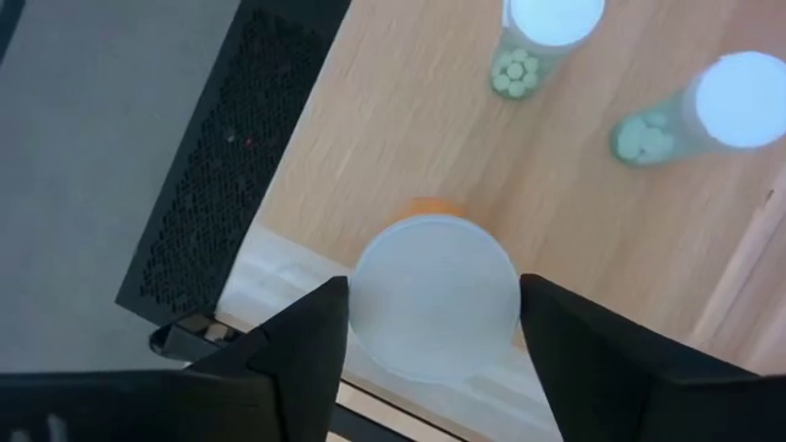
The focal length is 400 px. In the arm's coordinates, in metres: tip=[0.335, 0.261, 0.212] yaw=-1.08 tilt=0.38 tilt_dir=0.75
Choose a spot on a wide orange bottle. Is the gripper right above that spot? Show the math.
Wide orange bottle: at (429, 295)
Spot straight below the gripper: (433, 294)
Offset right in the picture: about -0.001 m
Offset up in the picture: about 0.000 m
Picture right, in the arm's axes = (cos(yaw), sin(yaw)) = (cos(-1.08), sin(-1.08)) = (0.471, -0.882)
Picture up, in the arm's axes = (-sin(yaw), cos(yaw)) = (0.882, 0.471)
Move = offset right * picture right + offset up * picture up = -0.001 * (0.471, -0.882) + 0.000 * (0.882, 0.471) = (0.000, 0.001) m
Goal = tip + move = (0.335, 0.261) + (0.000, 0.001) = (0.335, 0.262) m
Length of the move = sqrt(0.000^2 + 0.001^2) = 0.001 m
Lined up (within 0.02 m)? 0.001 < 0.02, so yes
